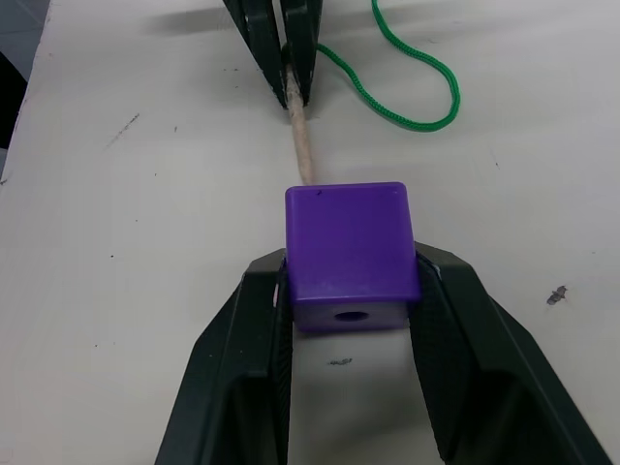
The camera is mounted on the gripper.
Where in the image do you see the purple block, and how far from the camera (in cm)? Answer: 351,254, 8.1 centimetres
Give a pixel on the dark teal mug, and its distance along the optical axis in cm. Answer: No dark teal mug in view
